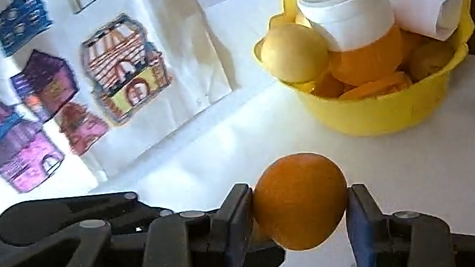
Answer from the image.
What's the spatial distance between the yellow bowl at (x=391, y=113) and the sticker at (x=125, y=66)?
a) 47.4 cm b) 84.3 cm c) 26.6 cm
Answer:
c
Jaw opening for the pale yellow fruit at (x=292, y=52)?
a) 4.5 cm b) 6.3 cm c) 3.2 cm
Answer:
b
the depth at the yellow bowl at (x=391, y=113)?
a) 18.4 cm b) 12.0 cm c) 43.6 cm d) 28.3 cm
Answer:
c
